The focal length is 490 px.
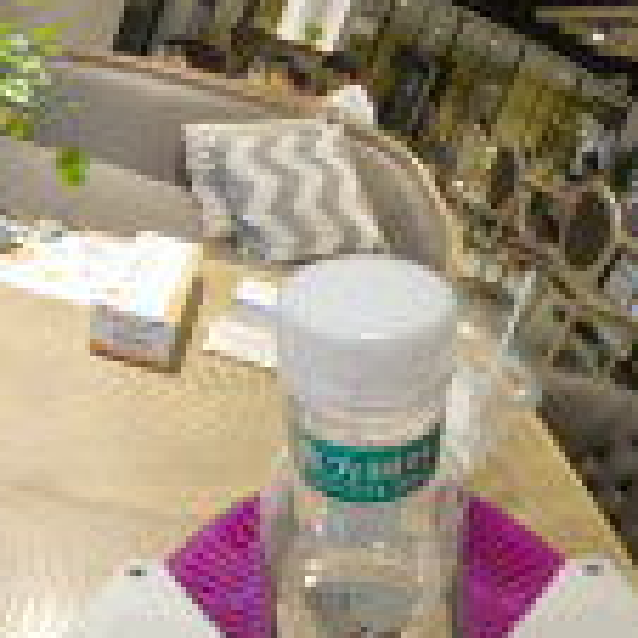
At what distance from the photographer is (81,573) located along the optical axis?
9.12 inches

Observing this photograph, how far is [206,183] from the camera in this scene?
129.1 centimetres

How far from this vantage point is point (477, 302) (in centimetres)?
291.6

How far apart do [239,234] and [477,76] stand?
18.846 ft

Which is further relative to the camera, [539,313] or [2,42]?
[539,313]

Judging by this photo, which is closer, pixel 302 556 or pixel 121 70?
pixel 302 556

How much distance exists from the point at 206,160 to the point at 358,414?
1.319 m

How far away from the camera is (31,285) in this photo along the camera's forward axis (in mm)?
441

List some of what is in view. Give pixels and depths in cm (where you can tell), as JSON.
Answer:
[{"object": "striped cushion", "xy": [279, 194], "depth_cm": 121.7}, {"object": "small cardboard box", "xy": [143, 296], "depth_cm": 40.5}, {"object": "clear plastic bottle", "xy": [364, 465]}, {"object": "grey sofa", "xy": [127, 155], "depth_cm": 136.8}]

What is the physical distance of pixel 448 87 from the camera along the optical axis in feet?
18.682

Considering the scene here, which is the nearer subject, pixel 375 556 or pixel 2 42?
pixel 375 556

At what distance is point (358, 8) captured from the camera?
522.0 centimetres

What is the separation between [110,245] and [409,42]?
608.2 centimetres

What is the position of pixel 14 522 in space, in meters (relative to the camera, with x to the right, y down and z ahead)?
(-0.188, 0.124, 0.237)

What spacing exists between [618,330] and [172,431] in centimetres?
250.3

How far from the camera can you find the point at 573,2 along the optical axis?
406.0cm

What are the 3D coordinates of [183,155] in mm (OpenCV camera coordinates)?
(-415, -487, 1394)

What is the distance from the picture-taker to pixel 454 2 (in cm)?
491.0
